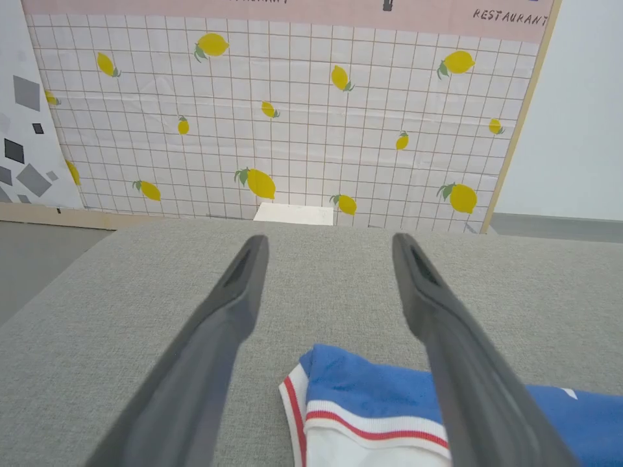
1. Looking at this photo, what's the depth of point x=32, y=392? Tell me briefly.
Roughly 8.3 in.
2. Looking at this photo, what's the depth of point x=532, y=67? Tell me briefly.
Roughly 26.2 in.
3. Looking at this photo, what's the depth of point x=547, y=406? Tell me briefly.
Roughly 7.8 in.
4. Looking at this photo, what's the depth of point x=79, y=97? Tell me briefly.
Roughly 30.2 in.
